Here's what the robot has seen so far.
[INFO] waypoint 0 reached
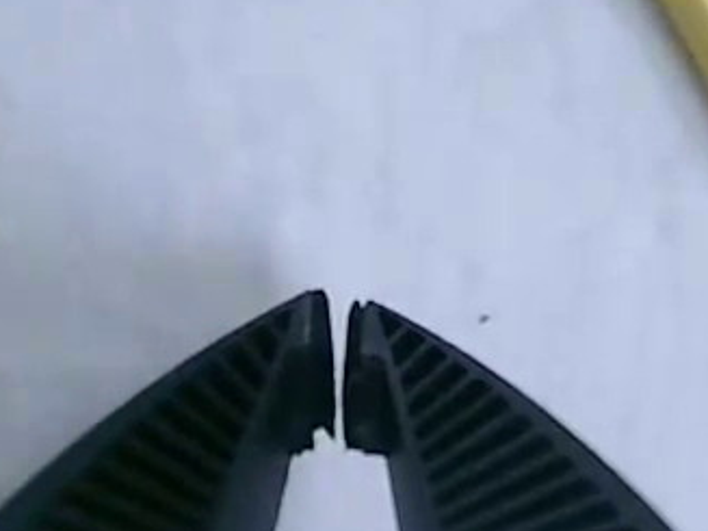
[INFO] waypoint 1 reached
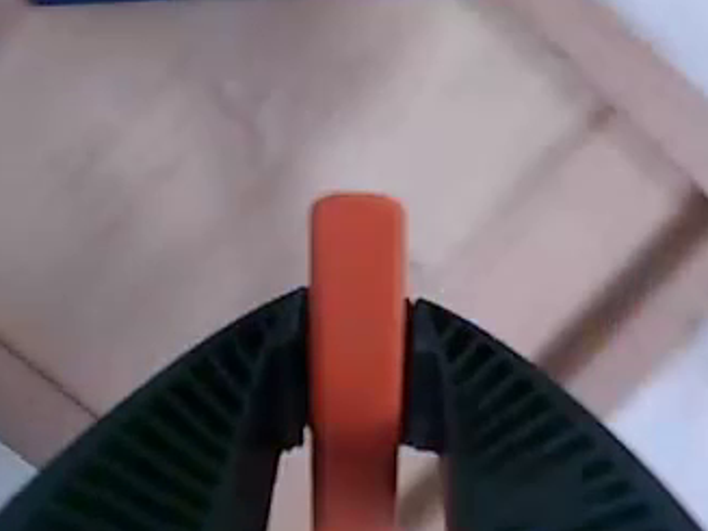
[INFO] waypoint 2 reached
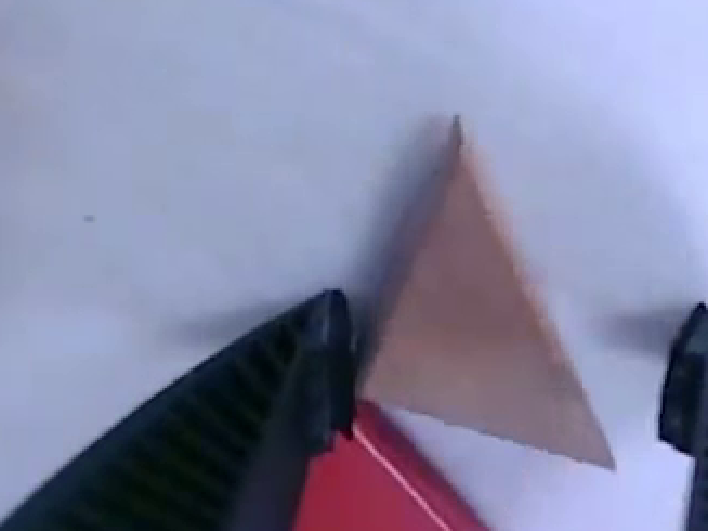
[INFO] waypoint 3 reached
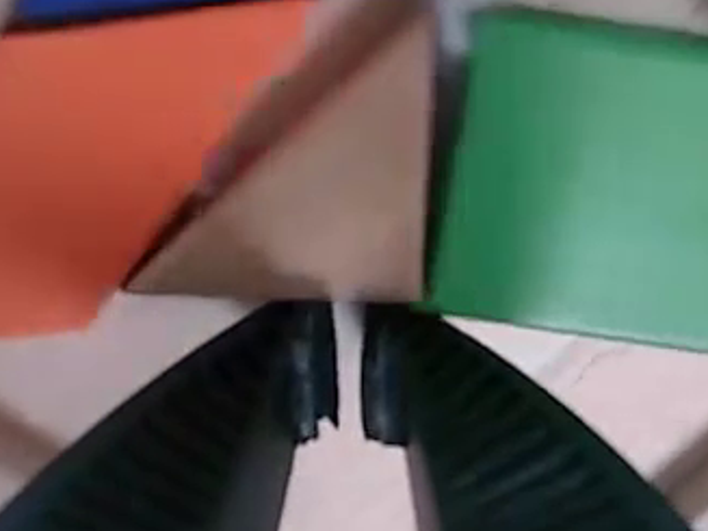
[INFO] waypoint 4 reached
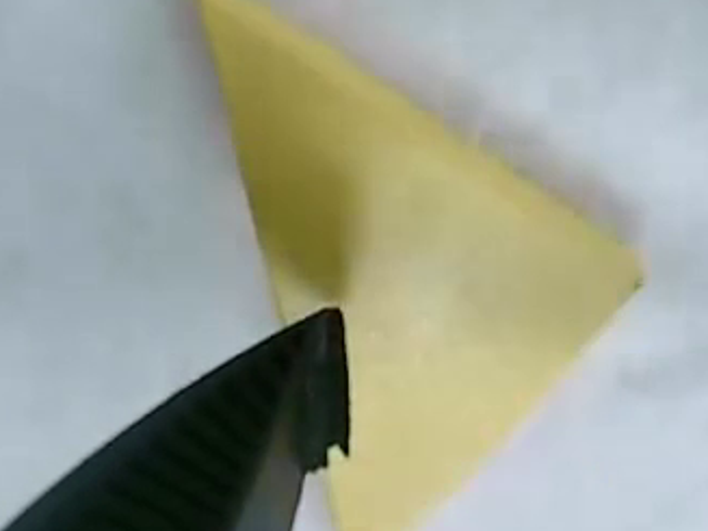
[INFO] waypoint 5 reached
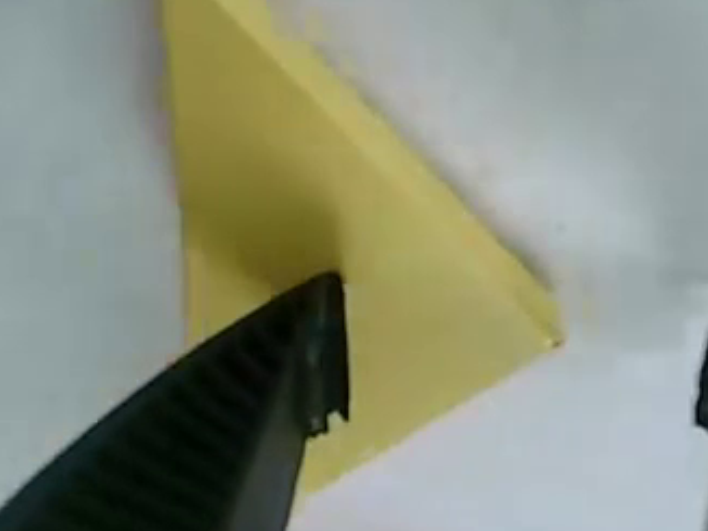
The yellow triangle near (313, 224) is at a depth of 0.125 meters.
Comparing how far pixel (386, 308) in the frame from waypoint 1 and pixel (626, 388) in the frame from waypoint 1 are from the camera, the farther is pixel (626, 388) in the frame from waypoint 1.
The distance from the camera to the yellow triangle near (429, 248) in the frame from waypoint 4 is 0.131 meters.
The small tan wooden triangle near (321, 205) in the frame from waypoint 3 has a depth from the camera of 0.116 meters.
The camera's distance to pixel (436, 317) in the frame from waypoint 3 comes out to 0.121 meters.
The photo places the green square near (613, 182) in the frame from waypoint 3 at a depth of 0.111 meters.
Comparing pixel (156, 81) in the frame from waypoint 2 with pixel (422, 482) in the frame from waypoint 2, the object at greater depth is pixel (422, 482) in the frame from waypoint 2.
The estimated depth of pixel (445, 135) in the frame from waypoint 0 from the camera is 0.145 meters.
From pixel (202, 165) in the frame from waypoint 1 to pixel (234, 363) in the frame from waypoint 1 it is 0.055 meters.
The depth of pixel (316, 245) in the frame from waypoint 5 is 0.126 meters.
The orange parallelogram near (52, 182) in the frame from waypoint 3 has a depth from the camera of 0.112 meters.
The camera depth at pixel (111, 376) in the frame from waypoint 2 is 0.129 meters.
